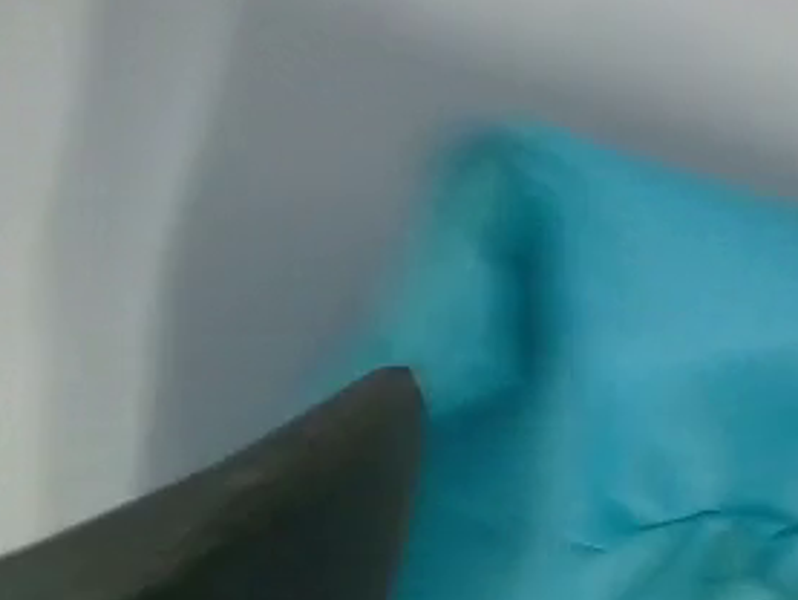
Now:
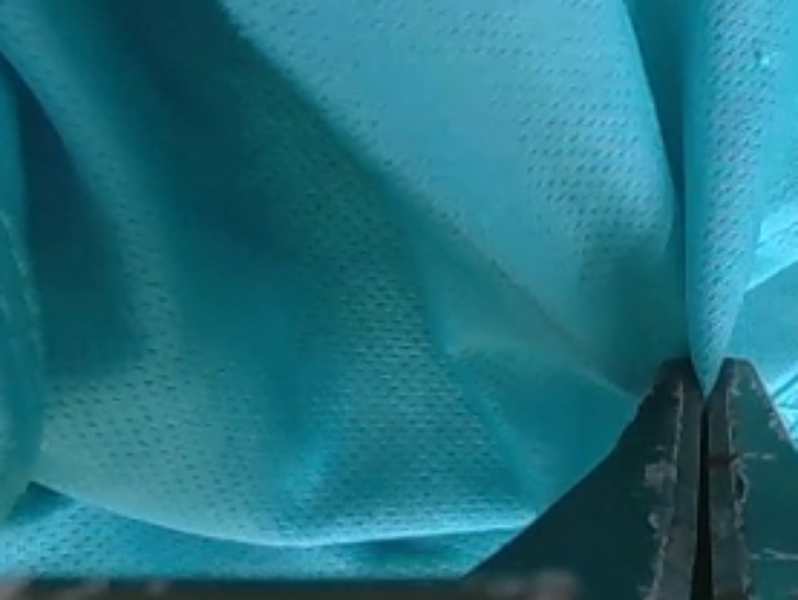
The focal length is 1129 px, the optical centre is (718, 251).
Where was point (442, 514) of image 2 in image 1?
out of view
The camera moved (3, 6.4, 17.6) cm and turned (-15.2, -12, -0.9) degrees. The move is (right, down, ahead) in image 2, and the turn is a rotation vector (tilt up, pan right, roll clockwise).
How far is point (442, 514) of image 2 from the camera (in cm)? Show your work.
In image 1: out of view, so can't triangulate
Depth ≈ 14.6 cm
